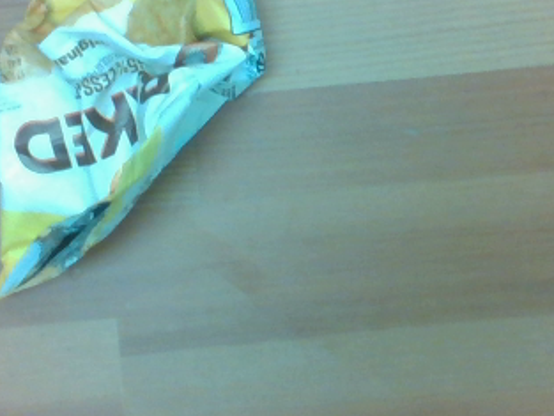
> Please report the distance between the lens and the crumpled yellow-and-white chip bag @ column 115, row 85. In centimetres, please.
40.7 cm.
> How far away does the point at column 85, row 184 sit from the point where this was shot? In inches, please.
16.5 in.
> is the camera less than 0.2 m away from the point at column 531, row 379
No.
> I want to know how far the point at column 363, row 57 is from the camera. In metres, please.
0.435 m.
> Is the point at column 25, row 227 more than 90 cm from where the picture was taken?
No.
